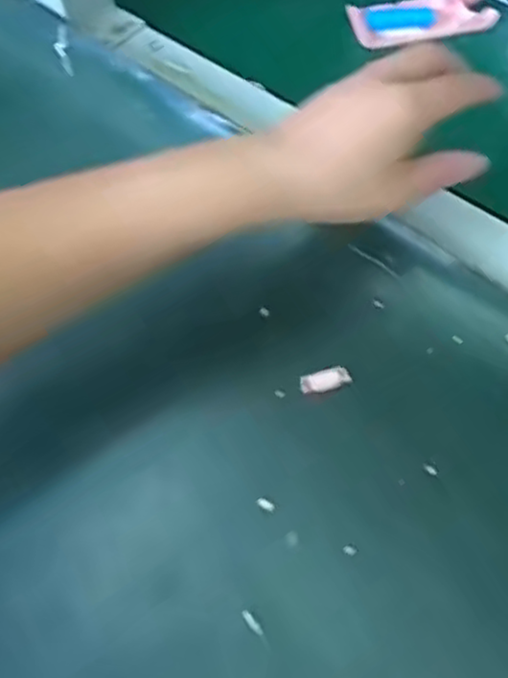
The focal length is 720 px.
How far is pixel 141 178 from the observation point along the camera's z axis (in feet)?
1.011

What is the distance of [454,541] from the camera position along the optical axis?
34.5cm

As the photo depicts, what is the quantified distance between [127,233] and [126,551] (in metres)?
0.142

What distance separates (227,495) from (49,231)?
14.6 centimetres

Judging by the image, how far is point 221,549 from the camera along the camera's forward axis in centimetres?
35.7

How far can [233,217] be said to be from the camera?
0.322 meters

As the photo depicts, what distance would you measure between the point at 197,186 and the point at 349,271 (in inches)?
4.73

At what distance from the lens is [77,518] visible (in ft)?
1.219

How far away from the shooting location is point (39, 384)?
404 mm

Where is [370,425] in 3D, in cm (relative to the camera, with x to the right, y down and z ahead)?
(5.8, 4.0, 36.9)

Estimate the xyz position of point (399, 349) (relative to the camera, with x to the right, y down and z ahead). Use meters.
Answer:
(0.077, 0.004, 0.383)

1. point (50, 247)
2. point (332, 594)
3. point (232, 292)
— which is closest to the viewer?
point (50, 247)

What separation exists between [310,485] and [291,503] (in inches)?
0.44

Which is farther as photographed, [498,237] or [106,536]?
[498,237]

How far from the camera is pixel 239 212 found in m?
0.320

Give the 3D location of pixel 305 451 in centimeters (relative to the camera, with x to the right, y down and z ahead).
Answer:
(2.7, 5.0, 36.8)

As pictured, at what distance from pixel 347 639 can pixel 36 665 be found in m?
0.126

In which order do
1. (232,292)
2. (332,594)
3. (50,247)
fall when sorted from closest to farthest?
(50,247) < (332,594) < (232,292)

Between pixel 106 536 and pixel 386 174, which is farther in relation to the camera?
pixel 106 536

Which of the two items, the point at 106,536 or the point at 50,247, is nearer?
the point at 50,247

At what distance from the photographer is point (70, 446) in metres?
0.390

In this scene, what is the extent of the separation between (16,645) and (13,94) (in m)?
0.314

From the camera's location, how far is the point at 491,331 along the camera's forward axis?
380 mm
